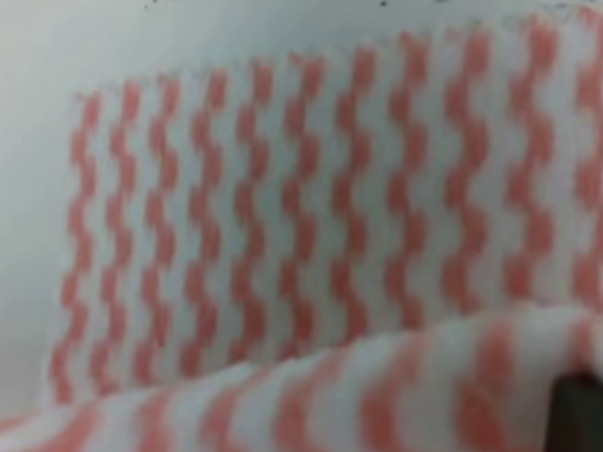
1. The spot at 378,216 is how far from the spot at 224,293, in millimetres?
~46 mm
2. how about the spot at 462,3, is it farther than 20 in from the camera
No
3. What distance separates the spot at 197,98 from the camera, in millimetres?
~251 mm
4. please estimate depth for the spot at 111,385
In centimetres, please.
~24.0 cm
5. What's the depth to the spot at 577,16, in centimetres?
~21.1 cm
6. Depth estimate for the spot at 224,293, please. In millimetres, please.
~231 mm
